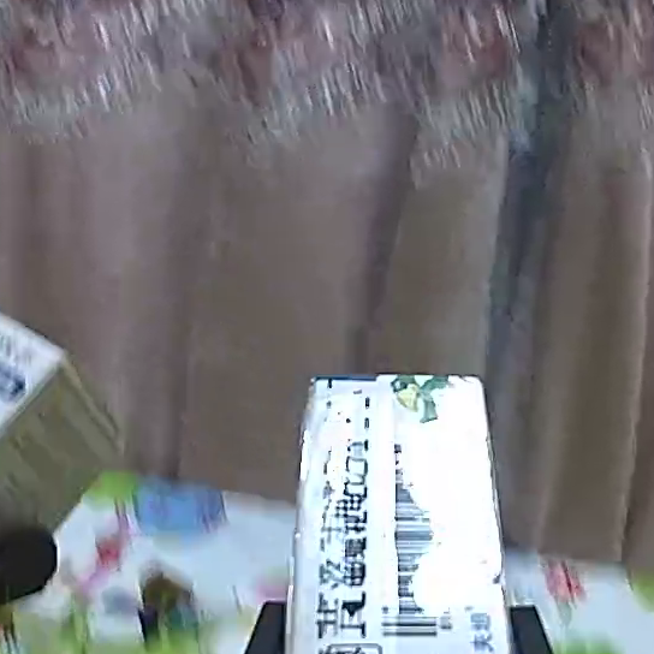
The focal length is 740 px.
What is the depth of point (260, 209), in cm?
67.9
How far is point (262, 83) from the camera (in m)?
0.640
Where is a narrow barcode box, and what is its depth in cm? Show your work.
Pixel: (397, 572)
Edge pixels: (291, 586), (504, 586)
Apparent span = 504 − 291 = 213 px
Real span ≈ 3.2 cm
Distance from the camera = focal length × real span / apparent span = 740 × 3.2 / 213 = 11.1 cm
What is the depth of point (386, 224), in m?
0.701
